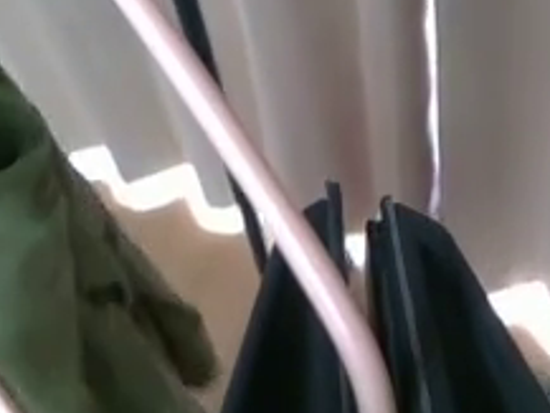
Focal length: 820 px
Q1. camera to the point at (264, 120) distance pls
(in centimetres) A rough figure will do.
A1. Roughly 110cm.

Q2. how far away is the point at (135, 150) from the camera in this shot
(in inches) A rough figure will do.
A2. That's 57in.

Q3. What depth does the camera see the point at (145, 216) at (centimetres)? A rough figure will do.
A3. It's roughly 151cm from the lens.

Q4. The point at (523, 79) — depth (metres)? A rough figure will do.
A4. 0.87m, roughly.

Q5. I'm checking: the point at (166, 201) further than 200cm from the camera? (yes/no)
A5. no

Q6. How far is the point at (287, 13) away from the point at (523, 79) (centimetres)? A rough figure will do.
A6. That's roughly 28cm.

